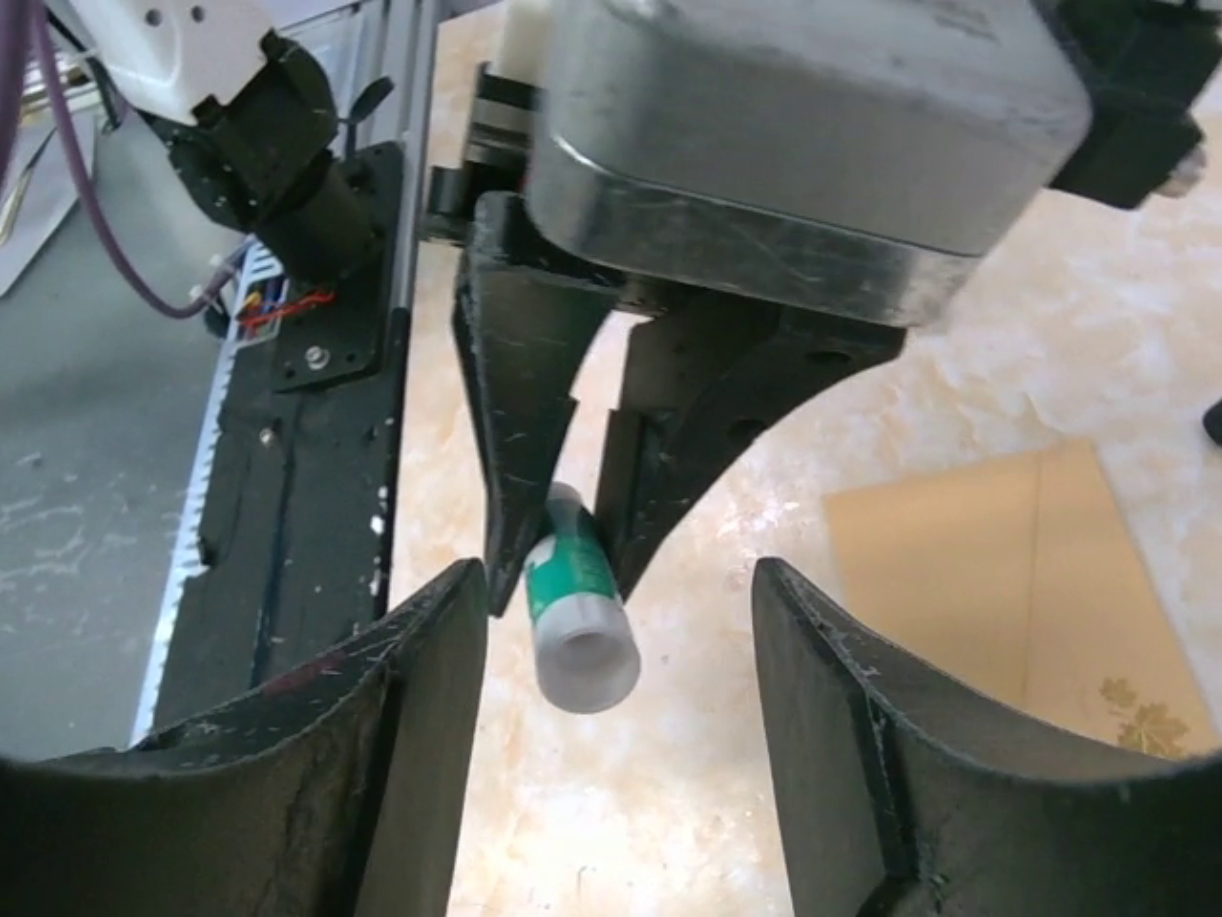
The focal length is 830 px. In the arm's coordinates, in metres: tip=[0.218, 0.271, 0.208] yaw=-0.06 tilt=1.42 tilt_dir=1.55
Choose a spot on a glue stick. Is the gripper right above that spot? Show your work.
Glue stick: at (589, 660)
Where the gripper would land: (757, 778)
Error right in the picture: about -0.007 m
Error up in the picture: about -0.012 m (measured parallel to the ground, though from here the point appears above the landing spot)
Picture right, in the arm's axes = (cos(yaw), sin(yaw)) = (cos(-0.06), sin(-0.06)) = (0.998, -0.060)
Picture up, in the arm's axes = (-sin(yaw), cos(yaw)) = (0.060, 0.998)
Move = error right * picture right + error up * picture up = -0.007 * (0.998, -0.060) + (-0.012) * (0.060, 0.998) = (-0.008, -0.012) m
Target = tip + move = (0.218, 0.271) + (-0.008, -0.012) = (0.210, 0.259) m
Distance to move = sqrt((-0.008)^2 + (-0.012)^2) = 0.014 m
Lined up (within 0.02 m)? 0.014 < 0.02, so yes
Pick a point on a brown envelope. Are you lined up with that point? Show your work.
Brown envelope: at (993, 572)
Where the gripper would land: (757, 778)
Error right in the picture: about 0.099 m
Error up in the picture: about 0.070 m
Picture right, in the arm's axes = (cos(yaw), sin(yaw)) = (cos(-0.06), sin(-0.06)) = (0.998, -0.060)
Picture up, in the arm's axes = (-sin(yaw), cos(yaw)) = (0.060, 0.998)
Move = error right * picture right + error up * picture up = 0.099 * (0.998, -0.060) + 0.070 * (0.060, 0.998) = (0.103, 0.064) m
Target = tip + move = (0.218, 0.271) + (0.103, 0.064) = (0.321, 0.335) m
Distance to move = sqrt(0.103^2 + 0.064^2) = 0.121 m
Lined up (within 0.02 m)? 0.121 >= 0.02, so no
